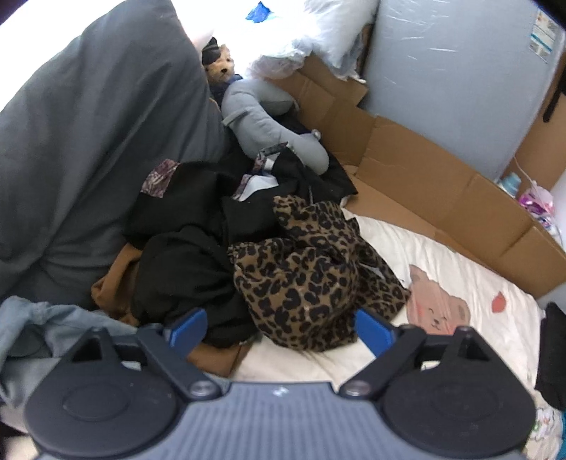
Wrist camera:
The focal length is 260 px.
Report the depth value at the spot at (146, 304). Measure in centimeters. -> Estimated at 31.5 centimeters.
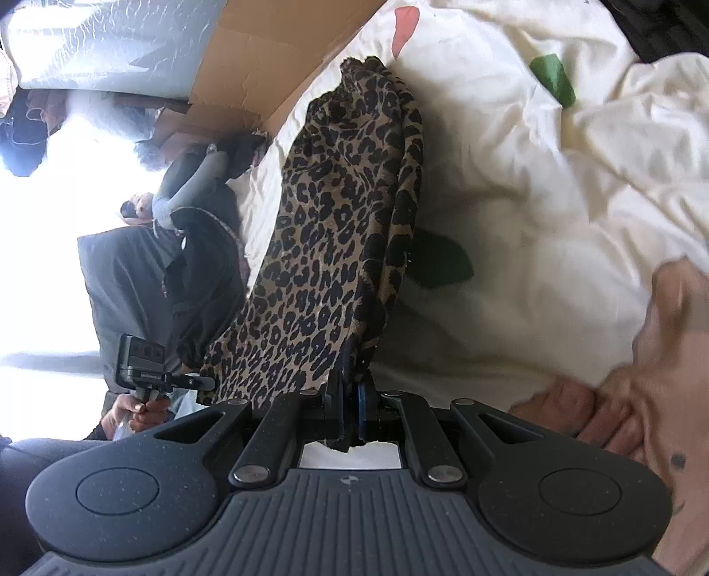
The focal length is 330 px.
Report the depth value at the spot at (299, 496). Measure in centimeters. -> Estimated at 4.9 centimeters.
